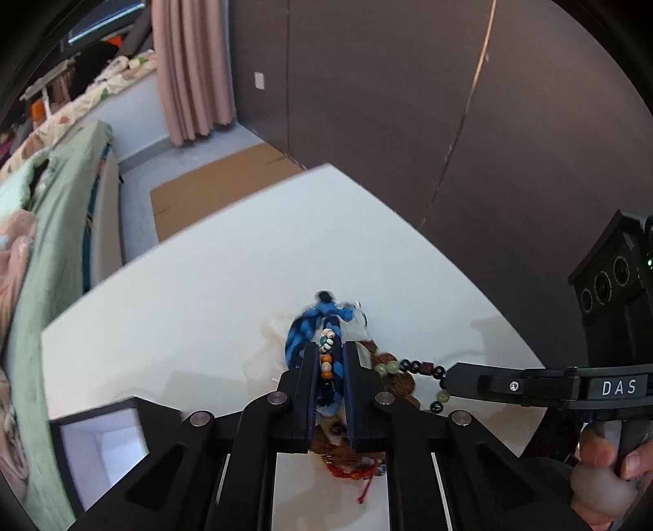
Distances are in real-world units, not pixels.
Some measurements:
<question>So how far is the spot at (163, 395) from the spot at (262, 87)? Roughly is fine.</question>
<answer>It's about 129 cm.</answer>
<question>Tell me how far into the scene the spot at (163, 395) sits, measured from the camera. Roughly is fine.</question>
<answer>The spot at (163, 395) sits about 15 cm away.</answer>
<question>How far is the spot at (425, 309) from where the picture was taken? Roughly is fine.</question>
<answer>Its depth is about 19 cm.</answer>
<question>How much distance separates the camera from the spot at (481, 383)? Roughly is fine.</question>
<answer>Its depth is about 10 cm.</answer>
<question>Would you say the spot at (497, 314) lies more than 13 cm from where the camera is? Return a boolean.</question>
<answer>True</answer>
